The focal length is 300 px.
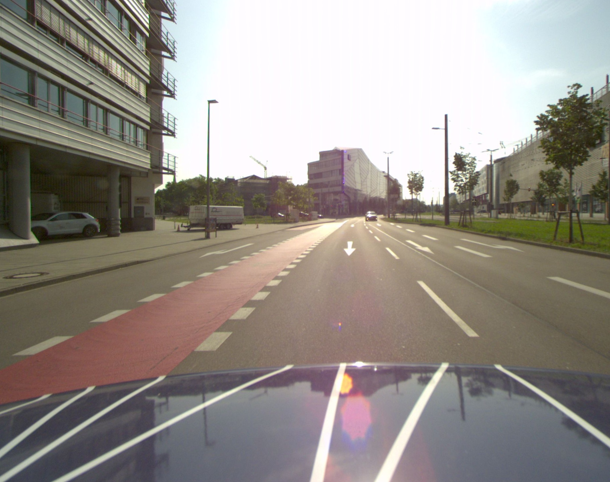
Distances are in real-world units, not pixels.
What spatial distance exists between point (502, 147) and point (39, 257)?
29.7m

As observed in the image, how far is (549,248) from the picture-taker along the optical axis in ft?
32.4

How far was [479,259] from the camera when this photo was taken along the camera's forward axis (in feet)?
29.6

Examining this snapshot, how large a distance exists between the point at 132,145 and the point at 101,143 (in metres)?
3.39

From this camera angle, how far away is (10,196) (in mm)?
13654

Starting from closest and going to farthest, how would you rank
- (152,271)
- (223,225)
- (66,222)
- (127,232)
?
1. (152,271)
2. (66,222)
3. (127,232)
4. (223,225)

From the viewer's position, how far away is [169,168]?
25.5m

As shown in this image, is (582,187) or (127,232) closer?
(127,232)

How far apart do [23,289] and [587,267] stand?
44.7ft

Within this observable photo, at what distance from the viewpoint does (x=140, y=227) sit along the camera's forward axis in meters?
26.0

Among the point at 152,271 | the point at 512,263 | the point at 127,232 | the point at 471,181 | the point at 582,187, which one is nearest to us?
the point at 512,263

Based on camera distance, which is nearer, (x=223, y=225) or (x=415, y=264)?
(x=415, y=264)

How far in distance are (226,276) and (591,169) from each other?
73602mm

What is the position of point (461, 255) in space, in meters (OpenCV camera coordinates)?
(5.57, 0.52, 10.05)

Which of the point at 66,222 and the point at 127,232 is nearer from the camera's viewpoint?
the point at 66,222

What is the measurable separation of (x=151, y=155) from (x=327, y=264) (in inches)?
866

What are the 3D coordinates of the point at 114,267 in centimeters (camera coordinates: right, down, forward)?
(-564, 75, 1011)

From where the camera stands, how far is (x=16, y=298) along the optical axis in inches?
283

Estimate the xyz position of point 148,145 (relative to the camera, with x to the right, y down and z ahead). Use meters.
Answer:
(-12.25, -7.76, 25.53)

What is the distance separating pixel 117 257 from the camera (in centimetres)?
1243

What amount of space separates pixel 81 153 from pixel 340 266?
1479cm

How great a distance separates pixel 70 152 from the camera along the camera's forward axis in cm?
1545

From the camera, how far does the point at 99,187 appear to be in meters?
24.7
